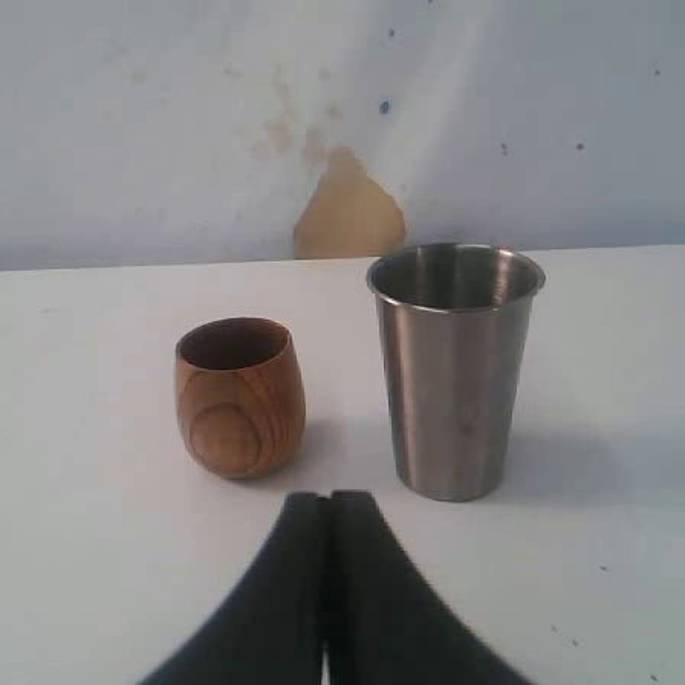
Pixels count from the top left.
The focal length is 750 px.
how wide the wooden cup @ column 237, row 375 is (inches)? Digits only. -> 2.7
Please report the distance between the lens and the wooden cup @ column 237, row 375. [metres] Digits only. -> 0.378
